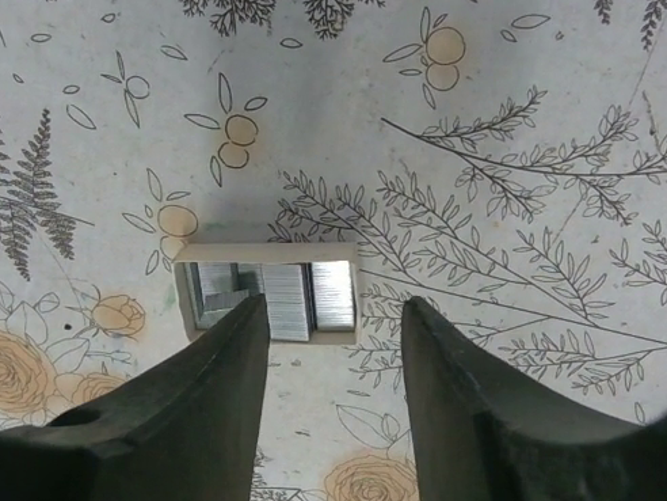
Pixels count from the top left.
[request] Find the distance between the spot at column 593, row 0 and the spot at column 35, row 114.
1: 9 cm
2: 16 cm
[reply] 2
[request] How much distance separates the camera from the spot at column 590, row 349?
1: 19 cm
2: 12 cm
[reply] 1
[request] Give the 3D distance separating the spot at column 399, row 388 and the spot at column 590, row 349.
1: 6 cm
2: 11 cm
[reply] 1
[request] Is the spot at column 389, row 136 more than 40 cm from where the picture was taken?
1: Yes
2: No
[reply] 2
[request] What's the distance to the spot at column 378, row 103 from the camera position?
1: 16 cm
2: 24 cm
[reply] 1
